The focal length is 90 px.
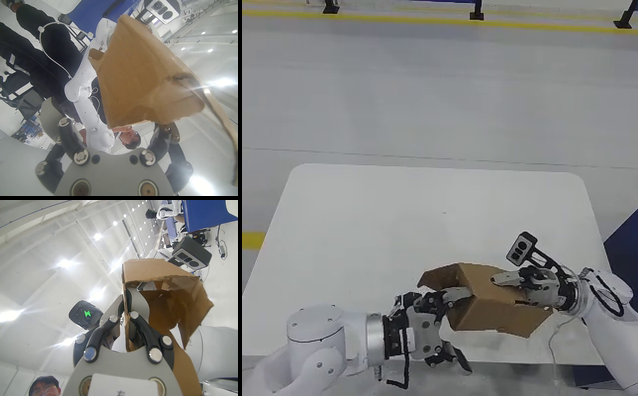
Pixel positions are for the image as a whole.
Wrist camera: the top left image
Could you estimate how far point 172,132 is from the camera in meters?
0.08

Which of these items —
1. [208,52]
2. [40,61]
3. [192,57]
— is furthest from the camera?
[192,57]

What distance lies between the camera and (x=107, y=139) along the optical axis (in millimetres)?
432

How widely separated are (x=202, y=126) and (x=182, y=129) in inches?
34.14

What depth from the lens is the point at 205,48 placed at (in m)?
4.05

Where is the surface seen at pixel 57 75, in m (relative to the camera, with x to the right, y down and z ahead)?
(-0.393, -0.153, 0.590)

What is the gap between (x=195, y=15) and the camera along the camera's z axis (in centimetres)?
440.8

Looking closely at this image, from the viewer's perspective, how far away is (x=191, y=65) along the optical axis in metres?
4.64

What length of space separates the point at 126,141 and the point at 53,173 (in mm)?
984

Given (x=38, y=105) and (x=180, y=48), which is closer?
(x=38, y=105)

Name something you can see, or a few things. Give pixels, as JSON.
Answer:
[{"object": "carton", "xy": [137, 74]}]

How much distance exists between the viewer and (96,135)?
0.44 metres

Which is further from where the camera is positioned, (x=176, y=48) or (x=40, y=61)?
(x=176, y=48)

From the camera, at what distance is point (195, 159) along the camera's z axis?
11.557 ft

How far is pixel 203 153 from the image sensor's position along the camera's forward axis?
345.1cm

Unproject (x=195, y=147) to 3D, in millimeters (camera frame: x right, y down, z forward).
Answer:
(3625, 2230, 3784)

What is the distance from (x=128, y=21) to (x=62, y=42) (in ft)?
2.38

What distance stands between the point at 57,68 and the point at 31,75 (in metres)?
0.18
